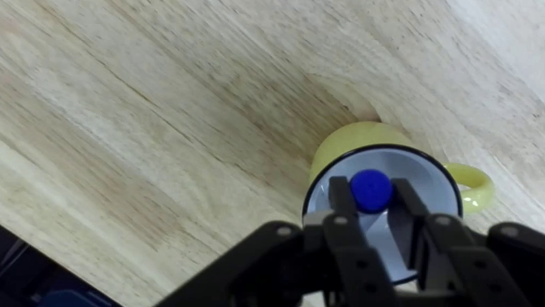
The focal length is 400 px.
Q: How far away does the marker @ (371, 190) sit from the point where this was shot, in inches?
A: 6.3 in.
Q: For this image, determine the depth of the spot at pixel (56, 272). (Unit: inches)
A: Depth: 29.0 in.
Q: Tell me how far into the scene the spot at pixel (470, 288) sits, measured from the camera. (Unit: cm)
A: Roughly 8.6 cm.
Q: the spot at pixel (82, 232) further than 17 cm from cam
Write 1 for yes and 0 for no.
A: 1
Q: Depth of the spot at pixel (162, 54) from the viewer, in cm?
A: Somewhere near 30.3 cm.
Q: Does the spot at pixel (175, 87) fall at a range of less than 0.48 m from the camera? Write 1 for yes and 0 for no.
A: 1
